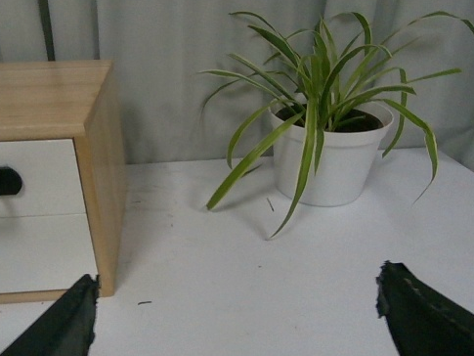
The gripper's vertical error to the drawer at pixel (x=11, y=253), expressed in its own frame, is 0.19 m down.
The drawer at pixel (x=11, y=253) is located 0.36 m from the end effector's fingertips.
